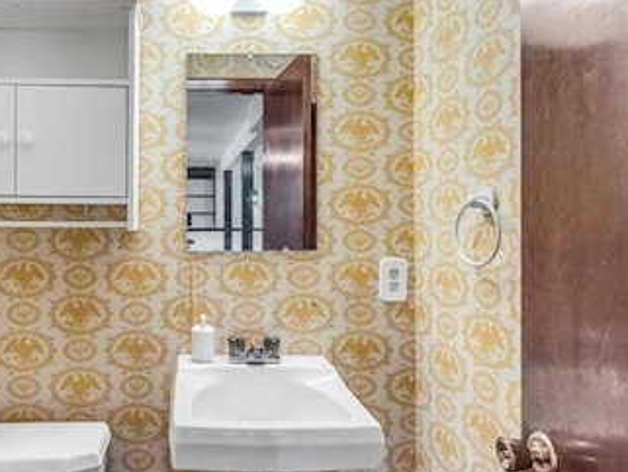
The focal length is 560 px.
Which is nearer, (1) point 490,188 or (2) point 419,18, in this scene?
(1) point 490,188

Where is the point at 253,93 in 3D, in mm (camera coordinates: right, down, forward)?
(-198, -442, 1747)

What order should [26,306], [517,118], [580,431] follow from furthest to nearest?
1. [26,306]
2. [517,118]
3. [580,431]

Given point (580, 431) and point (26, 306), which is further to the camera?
point (26, 306)

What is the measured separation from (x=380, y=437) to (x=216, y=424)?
365 mm

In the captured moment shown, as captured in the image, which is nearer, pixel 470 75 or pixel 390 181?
pixel 470 75

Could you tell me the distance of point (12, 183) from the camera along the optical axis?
1402 millimetres

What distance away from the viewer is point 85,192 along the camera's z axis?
1.45 meters

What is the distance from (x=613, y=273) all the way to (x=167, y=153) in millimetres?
1269

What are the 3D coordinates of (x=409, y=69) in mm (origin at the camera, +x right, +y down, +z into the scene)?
(275, -515, 1857)

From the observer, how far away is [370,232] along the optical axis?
72.1 inches

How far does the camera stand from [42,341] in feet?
5.20

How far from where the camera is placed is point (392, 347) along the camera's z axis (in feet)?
6.04

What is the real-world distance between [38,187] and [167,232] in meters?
0.41

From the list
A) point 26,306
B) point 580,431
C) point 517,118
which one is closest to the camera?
point 580,431

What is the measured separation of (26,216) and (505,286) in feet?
4.34

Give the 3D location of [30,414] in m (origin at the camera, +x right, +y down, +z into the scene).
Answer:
(-0.86, 0.55, 1.57)

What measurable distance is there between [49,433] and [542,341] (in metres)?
1.24

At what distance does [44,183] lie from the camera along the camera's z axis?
1.42 meters

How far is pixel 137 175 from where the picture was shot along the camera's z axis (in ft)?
5.35

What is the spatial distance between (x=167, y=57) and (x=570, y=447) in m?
1.43

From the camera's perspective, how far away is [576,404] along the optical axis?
0.77 meters

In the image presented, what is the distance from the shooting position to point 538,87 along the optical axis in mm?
858
